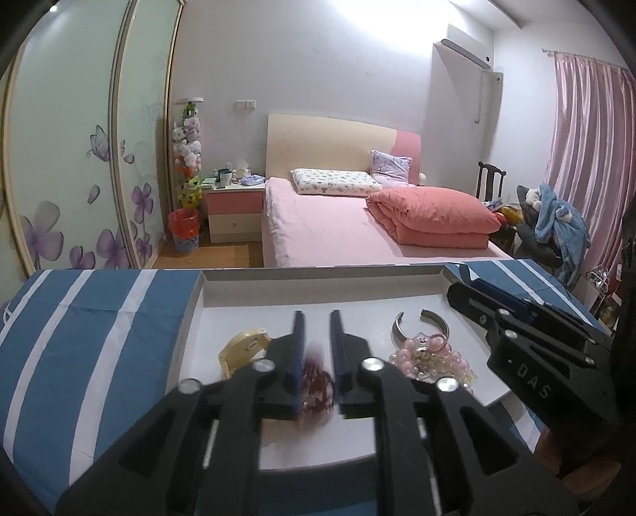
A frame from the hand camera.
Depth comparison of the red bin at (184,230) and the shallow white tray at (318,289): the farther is the red bin.
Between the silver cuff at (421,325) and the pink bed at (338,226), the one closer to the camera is the silver cuff.
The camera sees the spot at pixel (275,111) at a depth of 5.7 ft.
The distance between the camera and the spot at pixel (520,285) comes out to 1.2 ft.
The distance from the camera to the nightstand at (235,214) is 5.8 ft.
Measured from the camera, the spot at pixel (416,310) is 0.9 ft away.
